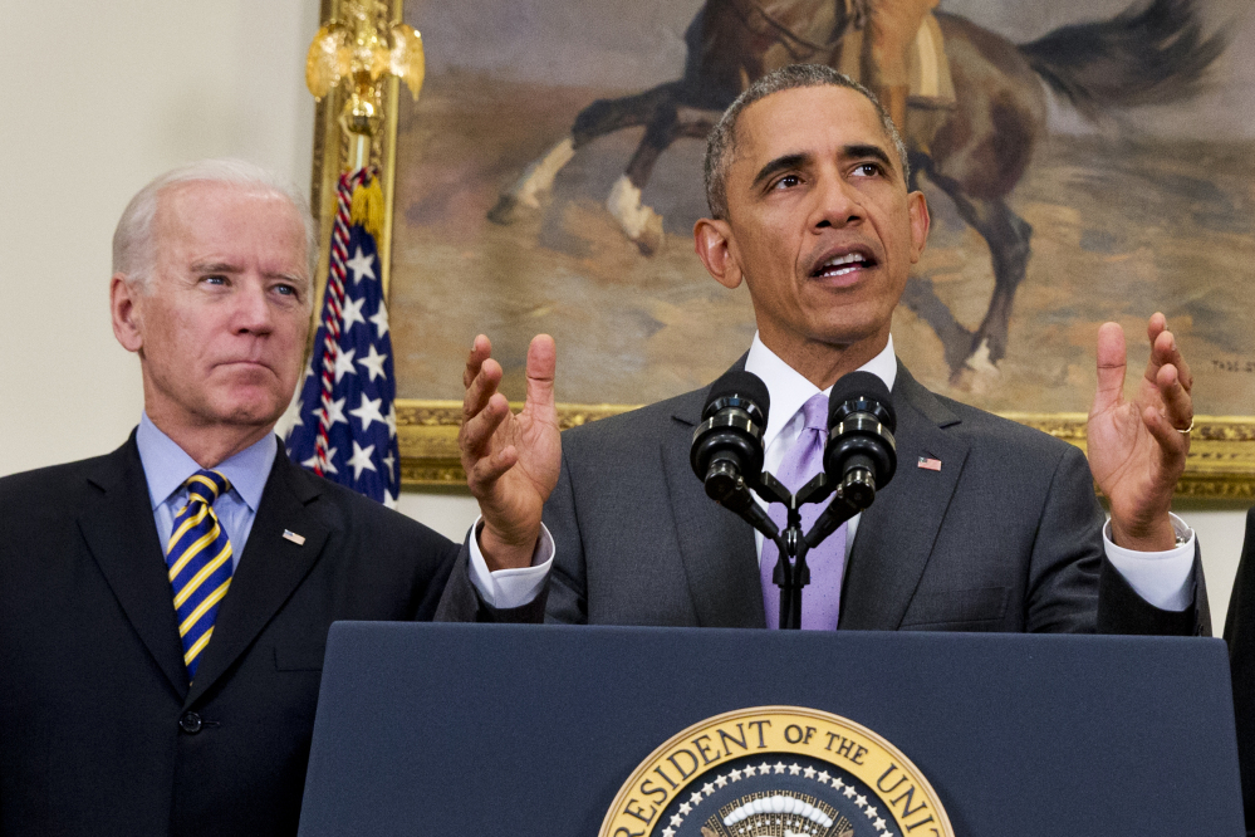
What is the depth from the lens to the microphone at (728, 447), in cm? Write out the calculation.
Opposite edges: (751, 373), (747, 522)
Actual size parallel to the image plane ≈ 10.3 cm
Apparent size = √((751 − 747)² + (522 − 373)²) = 149 px
Focal length ≈ 4810 px
Depth = focal length × actual size ÷ apparent size = 4810 × 10.3 ÷ 149 = 332.5 cm
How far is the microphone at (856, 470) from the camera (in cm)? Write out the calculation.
Opposite edges: (846, 374), (815, 547)
Actual size parallel to the image plane ≈ 12.2 cm
Apparent size = √((846 − 815)² + (547 − 374)²) = 176 px
Depth = focal length × actual size ÷ apparent size = 4810 × 12.2 ÷ 176 = 333.4 cm
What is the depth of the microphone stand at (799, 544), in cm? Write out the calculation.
Opposite edges: (779, 481), (779, 627)
Actual size parallel to the image plane ≈ 10.1 cm
Apparent size = 627 − 481 = 146 px
Depth = focal length × actual size ÷ apparent size = 4810 × 10.1 ÷ 146 = 332.7 cm
